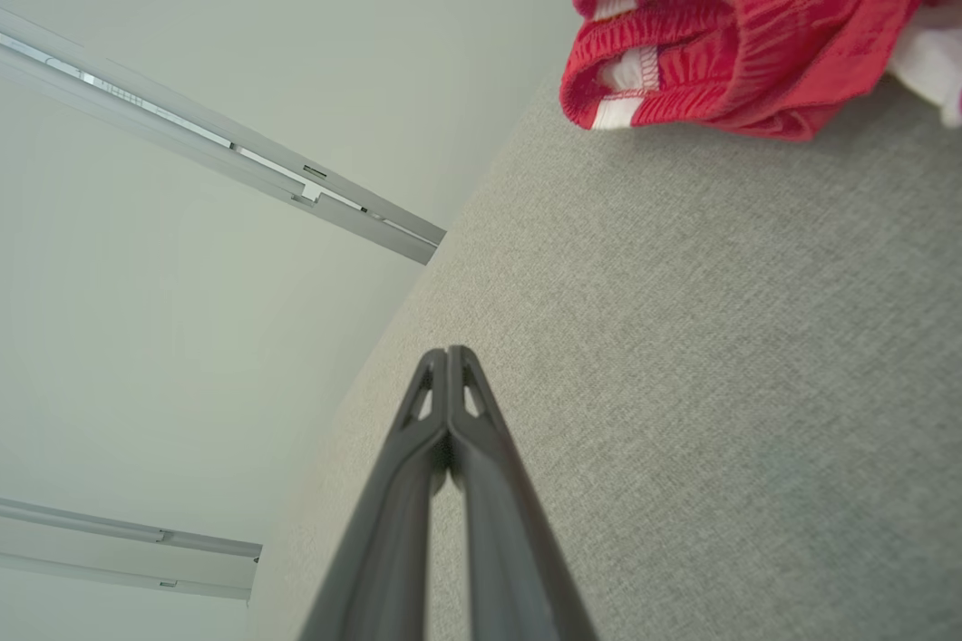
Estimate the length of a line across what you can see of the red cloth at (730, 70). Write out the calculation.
Real span ~ 11.3 cm
Opposite edges: (566, 70), (884, 70)
Span in pixels = 884 - 566 = 318 px
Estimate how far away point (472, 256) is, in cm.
34.4
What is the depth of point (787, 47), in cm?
11.9
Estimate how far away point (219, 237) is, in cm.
72.3
